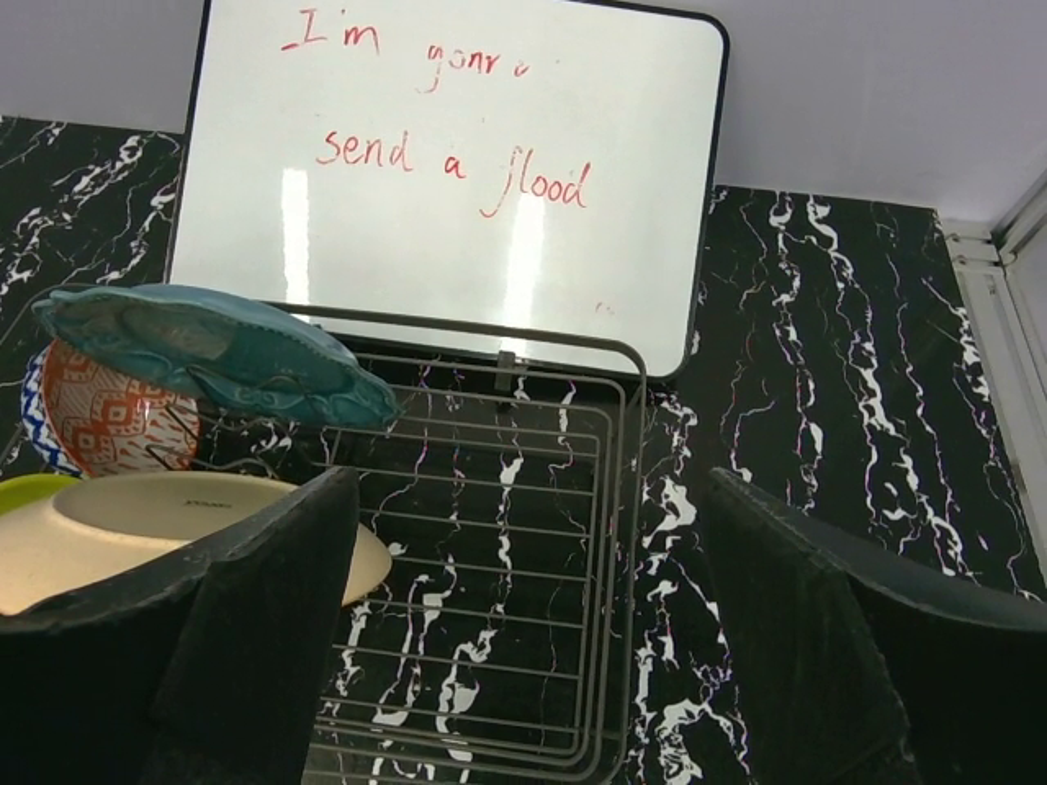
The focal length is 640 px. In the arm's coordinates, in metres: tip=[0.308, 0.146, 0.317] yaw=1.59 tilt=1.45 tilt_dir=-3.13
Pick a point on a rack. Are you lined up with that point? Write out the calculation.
Rack: pixel (481, 666)
Where the gripper would land if lowered vertically: (535, 691)
Error right in the picture ≈ -0.034 m
Error up in the picture ≈ 0.015 m
Picture right, in the arm's axes = (cos(yaw), sin(yaw)) = (cos(1.59), sin(1.59)) = (-0.019, 1.000)
Picture up, in the arm's axes = (-sin(yaw), cos(yaw)) = (-1.000, -0.019)
Move = error right × picture right + error up × picture up = -0.034 × (-0.019, 1.000) + 0.015 × (-1.000, -0.019) = (-0.014, -0.034) m
Target = tip + move = (0.308, 0.146) + (-0.014, -0.034) = (0.294, 0.112) m
Length of the move = √((-0.014)² + (-0.034)²) = 0.037 m
Lined up (within 0.02 m)? 0.037 ≥ 0.02, so no
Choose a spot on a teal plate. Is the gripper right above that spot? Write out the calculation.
Teal plate: pixel (231, 350)
Where the gripper would land if lowered vertically: (535, 691)
Error right in the picture ≈ -0.191 m
Error up in the picture ≈ 0.186 m
Picture right, in the arm's axes = (cos(yaw), sin(yaw)) = (cos(1.59), sin(1.59)) = (-0.019, 1.000)
Picture up, in the arm's axes = (-sin(yaw), cos(yaw)) = (-1.000, -0.019)
Move = error right × picture right + error up × picture up = -0.191 × (-0.019, 1.000) + 0.186 × (-1.000, -0.019) = (-0.182, -0.195) m
Target = tip + move = (0.308, 0.146) + (-0.182, -0.195) = (0.126, -0.049) m
Length of the move = √((-0.182)² + (-0.195)²) = 0.267 m
Lined up (within 0.02 m)? 0.267 ≥ 0.02, so no
